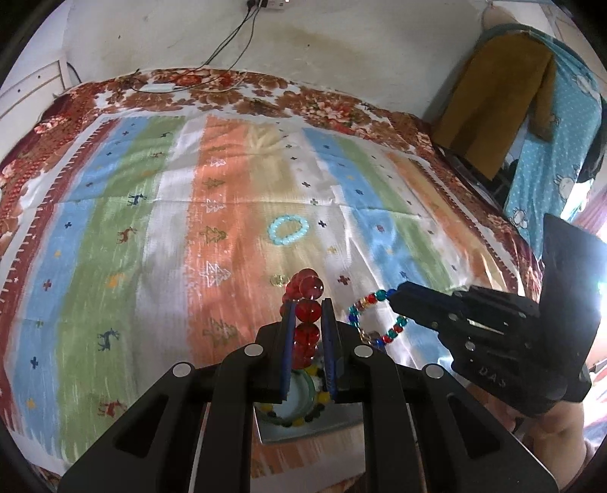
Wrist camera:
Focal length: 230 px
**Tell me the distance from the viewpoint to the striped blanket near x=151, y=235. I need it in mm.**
288 mm

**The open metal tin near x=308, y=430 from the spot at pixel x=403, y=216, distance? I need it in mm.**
516 mm

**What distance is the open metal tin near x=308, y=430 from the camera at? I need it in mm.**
197 mm

